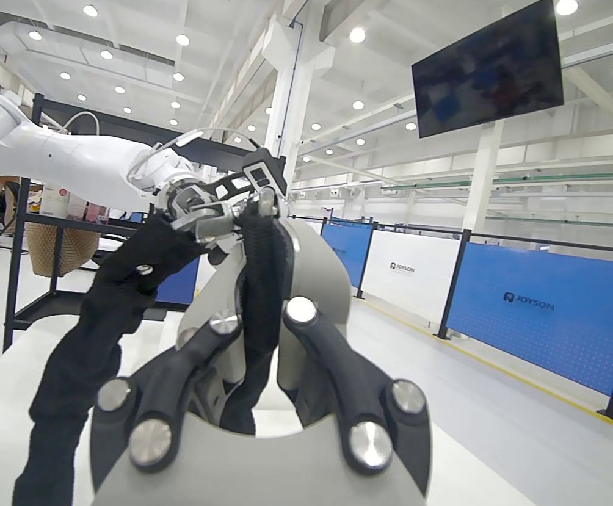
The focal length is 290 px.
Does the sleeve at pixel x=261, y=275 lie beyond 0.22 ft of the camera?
yes

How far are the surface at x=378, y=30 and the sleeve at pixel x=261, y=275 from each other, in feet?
14.0 ft

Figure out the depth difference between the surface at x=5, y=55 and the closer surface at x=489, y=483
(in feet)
12.0 ft

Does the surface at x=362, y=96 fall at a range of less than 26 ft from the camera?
yes

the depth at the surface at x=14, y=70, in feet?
14.1 ft

